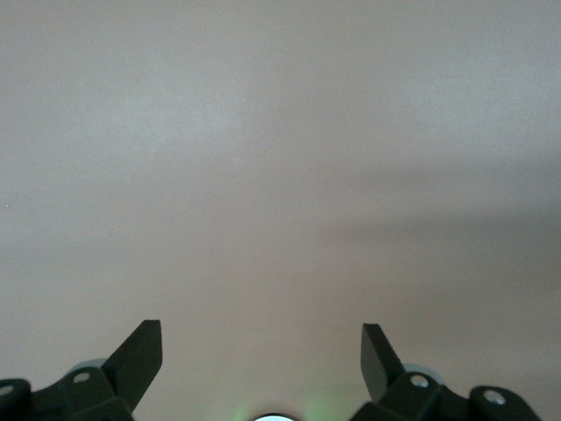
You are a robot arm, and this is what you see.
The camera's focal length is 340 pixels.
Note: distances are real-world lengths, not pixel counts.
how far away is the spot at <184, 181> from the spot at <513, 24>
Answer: Around 59.3 centimeters.
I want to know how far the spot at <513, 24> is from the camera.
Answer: 53.3 centimeters or so.
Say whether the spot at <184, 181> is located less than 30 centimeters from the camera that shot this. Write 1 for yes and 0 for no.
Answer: 0
